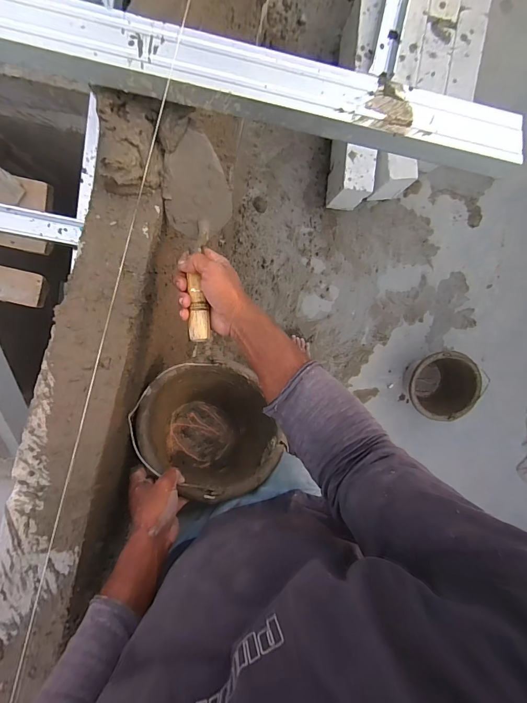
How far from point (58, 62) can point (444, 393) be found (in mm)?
1373

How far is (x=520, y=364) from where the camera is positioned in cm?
139.7

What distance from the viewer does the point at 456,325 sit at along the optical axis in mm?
1347

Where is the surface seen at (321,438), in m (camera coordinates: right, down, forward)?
(0.066, 0.098, 0.398)

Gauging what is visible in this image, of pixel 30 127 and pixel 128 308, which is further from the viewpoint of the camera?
pixel 30 127

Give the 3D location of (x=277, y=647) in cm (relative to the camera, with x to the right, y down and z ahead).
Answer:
(0.9, 18.6, 22.1)

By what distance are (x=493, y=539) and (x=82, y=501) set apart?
442 mm

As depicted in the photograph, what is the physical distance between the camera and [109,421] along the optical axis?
460 millimetres

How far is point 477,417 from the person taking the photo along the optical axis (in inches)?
60.02

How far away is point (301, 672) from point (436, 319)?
1.34m

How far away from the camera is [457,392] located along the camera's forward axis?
126.8 cm

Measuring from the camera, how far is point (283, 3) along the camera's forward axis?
1.17 m

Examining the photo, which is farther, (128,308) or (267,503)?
(267,503)

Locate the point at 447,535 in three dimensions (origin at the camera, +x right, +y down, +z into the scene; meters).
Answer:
(0.132, 0.131, 0.252)

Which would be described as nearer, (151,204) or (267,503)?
(151,204)

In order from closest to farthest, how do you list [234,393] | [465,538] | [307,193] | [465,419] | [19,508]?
[465,538] → [19,508] → [234,393] → [307,193] → [465,419]

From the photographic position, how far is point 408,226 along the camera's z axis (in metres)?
1.31

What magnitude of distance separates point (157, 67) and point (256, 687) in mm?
569

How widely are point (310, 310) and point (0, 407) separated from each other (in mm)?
972

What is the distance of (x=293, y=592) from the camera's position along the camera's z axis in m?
0.25

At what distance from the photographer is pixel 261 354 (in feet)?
1.46

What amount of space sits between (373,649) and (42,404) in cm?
43.8

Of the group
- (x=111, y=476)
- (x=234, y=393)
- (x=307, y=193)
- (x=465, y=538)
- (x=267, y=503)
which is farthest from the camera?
(x=307, y=193)
